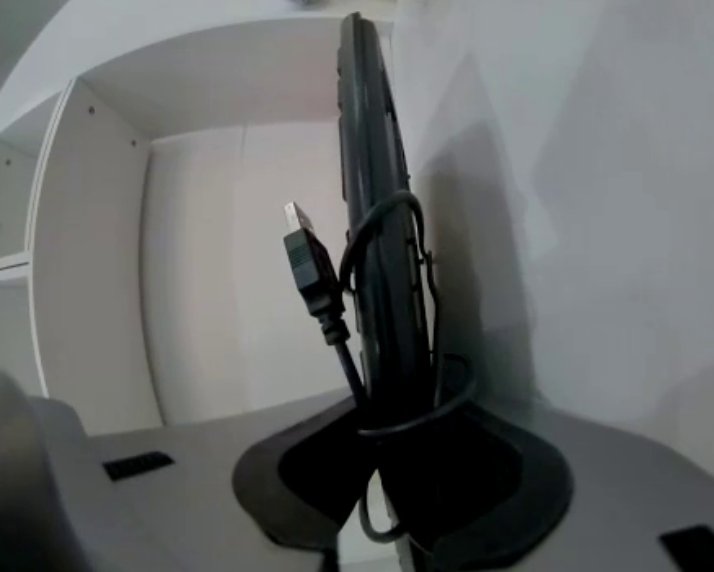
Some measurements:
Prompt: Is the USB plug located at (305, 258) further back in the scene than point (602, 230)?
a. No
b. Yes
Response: b.

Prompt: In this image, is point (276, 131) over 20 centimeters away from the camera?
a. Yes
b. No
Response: a.

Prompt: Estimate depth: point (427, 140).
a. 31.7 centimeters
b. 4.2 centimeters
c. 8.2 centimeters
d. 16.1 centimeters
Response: d.

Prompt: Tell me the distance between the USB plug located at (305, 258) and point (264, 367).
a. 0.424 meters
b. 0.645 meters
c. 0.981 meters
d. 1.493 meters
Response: a.

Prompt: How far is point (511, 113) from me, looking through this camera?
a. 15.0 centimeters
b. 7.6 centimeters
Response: b.

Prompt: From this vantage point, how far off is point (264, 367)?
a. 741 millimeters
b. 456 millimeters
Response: b.

